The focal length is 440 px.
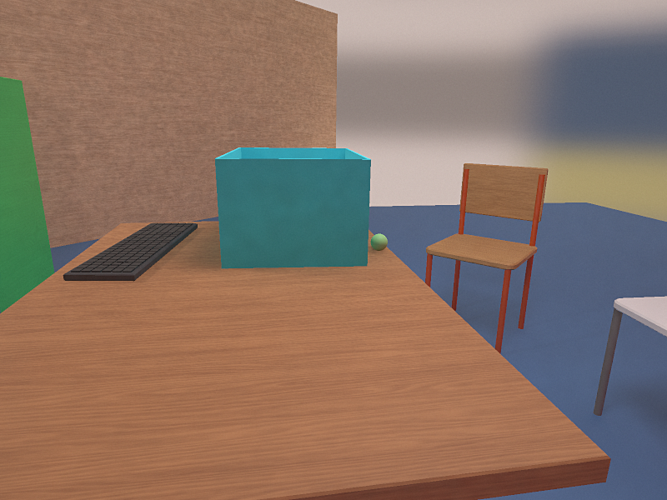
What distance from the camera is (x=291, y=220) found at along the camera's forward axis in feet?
2.908

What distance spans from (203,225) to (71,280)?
48.5cm

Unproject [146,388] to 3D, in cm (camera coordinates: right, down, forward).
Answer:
(-20.9, 15.5, 49.3)

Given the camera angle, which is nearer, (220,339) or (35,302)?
(220,339)

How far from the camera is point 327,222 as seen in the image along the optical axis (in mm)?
894

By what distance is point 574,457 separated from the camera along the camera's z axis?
1.310 feet

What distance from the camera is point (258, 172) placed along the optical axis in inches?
33.65

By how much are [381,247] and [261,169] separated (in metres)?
0.336

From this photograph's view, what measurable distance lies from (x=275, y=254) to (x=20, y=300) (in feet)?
1.445

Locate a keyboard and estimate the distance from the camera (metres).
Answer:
(132, 253), 0.936 metres

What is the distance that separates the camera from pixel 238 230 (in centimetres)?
88.3

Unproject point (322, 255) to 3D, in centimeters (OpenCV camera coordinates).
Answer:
(-2.3, 1.1, 91.2)

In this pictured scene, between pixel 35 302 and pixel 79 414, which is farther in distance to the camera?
pixel 35 302

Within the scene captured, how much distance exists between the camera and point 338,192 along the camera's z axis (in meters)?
0.879

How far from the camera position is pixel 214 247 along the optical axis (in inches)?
41.58

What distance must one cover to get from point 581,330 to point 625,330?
0.240 metres

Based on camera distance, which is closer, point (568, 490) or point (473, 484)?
point (473, 484)

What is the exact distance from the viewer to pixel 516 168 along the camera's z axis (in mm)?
2225

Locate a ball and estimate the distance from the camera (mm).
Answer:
(378,242), 1019 mm
